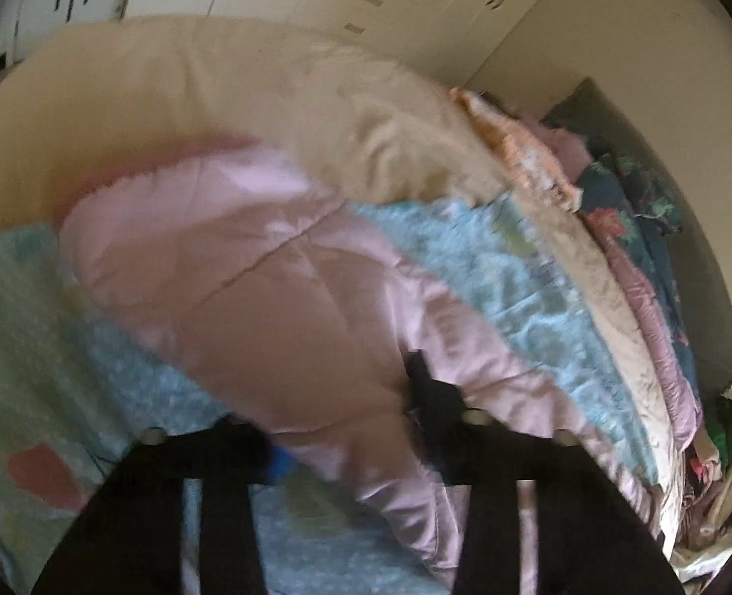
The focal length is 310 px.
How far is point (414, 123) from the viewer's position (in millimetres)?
409

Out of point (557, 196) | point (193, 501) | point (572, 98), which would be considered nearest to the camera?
point (193, 501)

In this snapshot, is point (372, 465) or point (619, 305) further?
point (619, 305)

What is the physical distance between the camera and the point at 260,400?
0.328 feet

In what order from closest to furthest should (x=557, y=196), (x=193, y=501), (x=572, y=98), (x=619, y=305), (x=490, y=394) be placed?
1. (x=193, y=501)
2. (x=490, y=394)
3. (x=619, y=305)
4. (x=557, y=196)
5. (x=572, y=98)

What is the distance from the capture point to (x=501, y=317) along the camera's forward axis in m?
0.260

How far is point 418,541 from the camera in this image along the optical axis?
92mm

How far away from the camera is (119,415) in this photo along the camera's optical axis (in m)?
0.085

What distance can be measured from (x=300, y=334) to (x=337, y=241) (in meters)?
0.068

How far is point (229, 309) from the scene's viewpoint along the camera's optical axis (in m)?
0.117

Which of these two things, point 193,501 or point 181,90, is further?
point 181,90

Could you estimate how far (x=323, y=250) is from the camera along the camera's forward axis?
157 mm

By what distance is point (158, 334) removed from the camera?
0.340ft

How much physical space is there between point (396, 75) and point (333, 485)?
73.0cm

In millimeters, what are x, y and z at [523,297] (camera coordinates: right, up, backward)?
(164, -1, -289)

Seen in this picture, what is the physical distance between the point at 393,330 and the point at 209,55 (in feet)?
1.286

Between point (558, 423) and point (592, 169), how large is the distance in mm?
1166

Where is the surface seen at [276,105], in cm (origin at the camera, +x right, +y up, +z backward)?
(-8.9, 19.2, -25.3)

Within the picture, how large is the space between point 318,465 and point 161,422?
64mm

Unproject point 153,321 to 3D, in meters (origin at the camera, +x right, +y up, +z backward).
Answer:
(-0.087, -0.011, -0.104)

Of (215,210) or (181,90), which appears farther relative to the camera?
(181,90)

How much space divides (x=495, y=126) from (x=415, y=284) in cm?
64.8

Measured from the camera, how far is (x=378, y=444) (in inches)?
3.84
